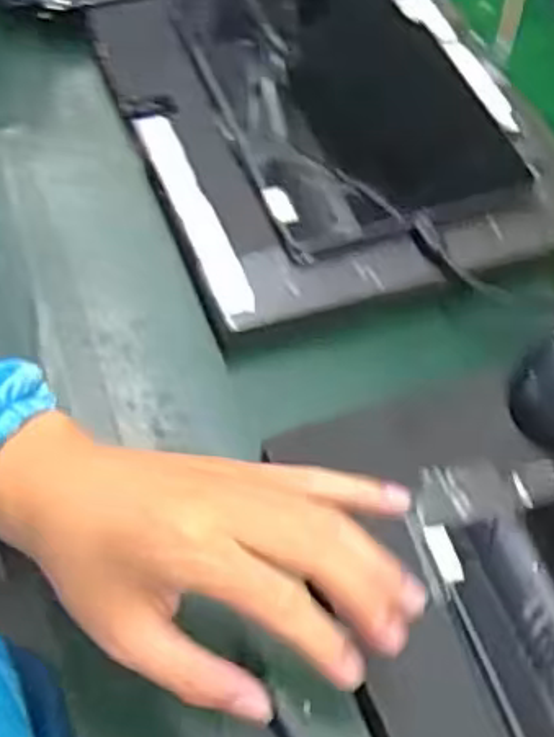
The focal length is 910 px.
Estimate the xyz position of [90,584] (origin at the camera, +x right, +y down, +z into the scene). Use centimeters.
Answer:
(-7.5, 8.6, 35.7)

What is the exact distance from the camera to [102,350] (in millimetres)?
530

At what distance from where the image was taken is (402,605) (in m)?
0.37

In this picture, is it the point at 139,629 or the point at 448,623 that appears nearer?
the point at 139,629

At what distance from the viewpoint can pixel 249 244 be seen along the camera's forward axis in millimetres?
559

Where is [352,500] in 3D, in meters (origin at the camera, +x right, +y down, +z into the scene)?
(0.031, 0.056, 0.387)

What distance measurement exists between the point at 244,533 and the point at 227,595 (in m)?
0.03

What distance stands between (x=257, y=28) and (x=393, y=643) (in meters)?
0.43

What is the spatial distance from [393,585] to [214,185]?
1.021 feet

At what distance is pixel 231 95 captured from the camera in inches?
23.36

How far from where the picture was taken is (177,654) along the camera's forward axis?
13.96 inches

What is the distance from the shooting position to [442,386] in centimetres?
51.9

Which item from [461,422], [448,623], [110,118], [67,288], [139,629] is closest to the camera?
[139,629]

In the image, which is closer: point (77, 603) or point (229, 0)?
point (77, 603)

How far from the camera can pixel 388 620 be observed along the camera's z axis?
1.183 feet

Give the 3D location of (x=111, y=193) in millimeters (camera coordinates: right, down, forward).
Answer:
(-109, -115, 595)

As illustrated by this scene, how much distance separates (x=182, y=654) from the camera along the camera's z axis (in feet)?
1.16

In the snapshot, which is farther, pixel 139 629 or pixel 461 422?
pixel 461 422

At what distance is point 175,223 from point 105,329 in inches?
3.33

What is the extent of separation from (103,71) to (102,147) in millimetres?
63

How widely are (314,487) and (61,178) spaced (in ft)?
1.05

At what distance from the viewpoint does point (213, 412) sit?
0.51 meters

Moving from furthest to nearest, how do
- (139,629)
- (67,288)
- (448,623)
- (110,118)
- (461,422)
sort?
1. (110,118)
2. (67,288)
3. (461,422)
4. (448,623)
5. (139,629)
